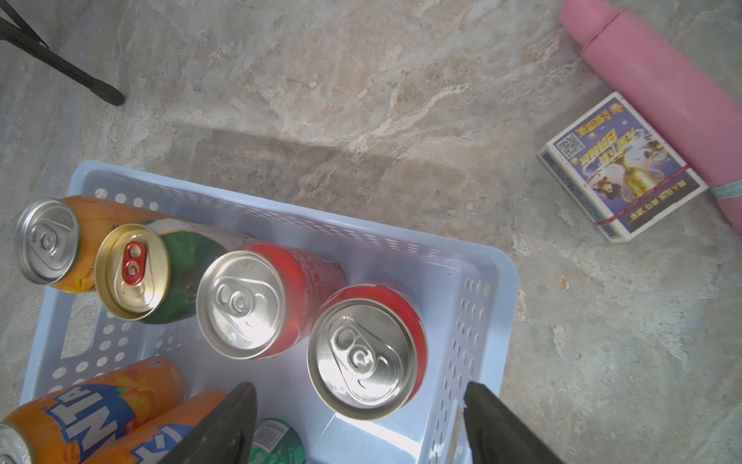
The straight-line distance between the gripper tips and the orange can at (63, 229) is 22.0 cm.
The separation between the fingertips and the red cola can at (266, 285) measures 7.5 cm.
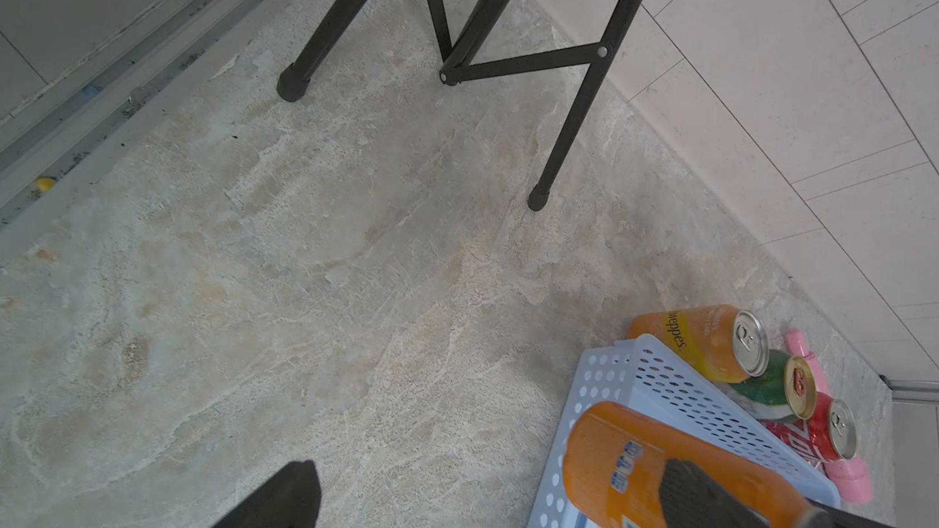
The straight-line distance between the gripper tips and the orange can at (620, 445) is 12.7 cm.
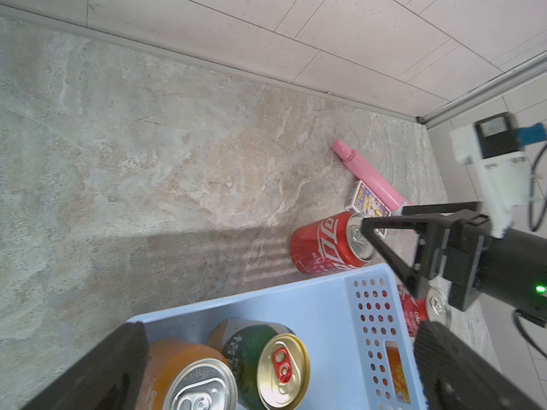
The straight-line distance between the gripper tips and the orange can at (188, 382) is 14.7 cm.
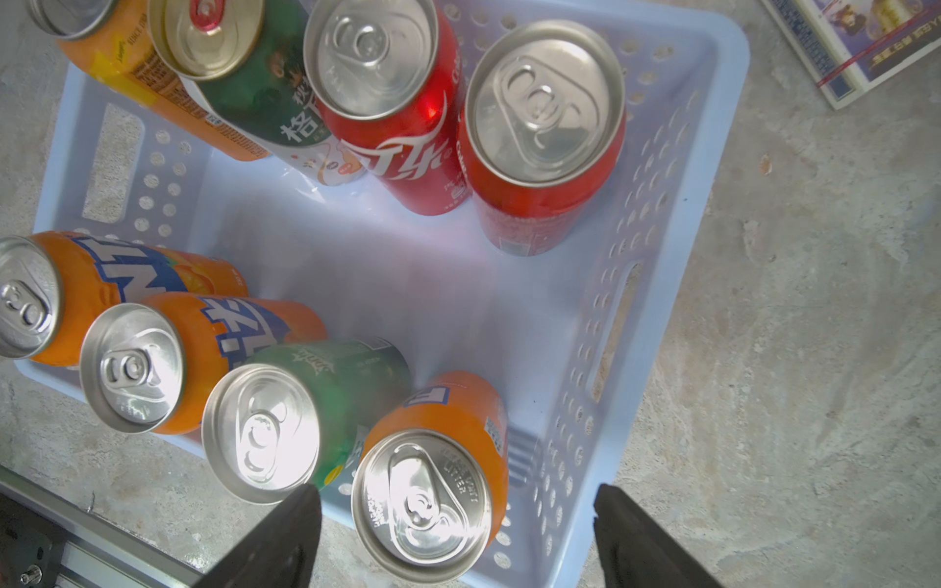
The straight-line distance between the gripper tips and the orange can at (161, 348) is 14.6 cm.
